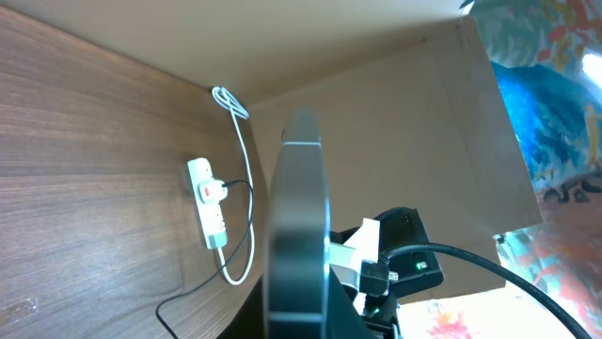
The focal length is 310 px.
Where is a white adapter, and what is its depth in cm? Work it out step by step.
Location: (210, 192)
Endpoints: (202, 158), (222, 246)
Apparent size = √((222 − 202)² + (246 − 158)²) = 90 px
True size ≈ 20.4 cm
Distance from the camera = focal length × true size / apparent size = 310 × 20.4 / 90 = 70.3 cm
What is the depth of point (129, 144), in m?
0.531
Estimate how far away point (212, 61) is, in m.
0.714
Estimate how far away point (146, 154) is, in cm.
56.4
